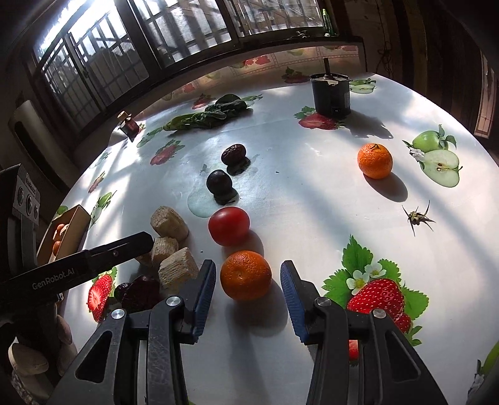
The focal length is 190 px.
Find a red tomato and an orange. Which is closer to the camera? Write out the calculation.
Red tomato: pixel (229, 224), depth ≈ 13.9 cm
Orange: pixel (245, 273), depth ≈ 10.8 cm
Comparison: 10.8 < 13.9
Closer: orange
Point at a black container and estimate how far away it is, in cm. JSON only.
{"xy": [331, 97], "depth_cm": 21.1}
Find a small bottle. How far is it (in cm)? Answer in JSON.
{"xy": [127, 124], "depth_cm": 51.0}
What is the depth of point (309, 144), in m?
0.206
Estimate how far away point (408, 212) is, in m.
0.118
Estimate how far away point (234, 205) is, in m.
0.181
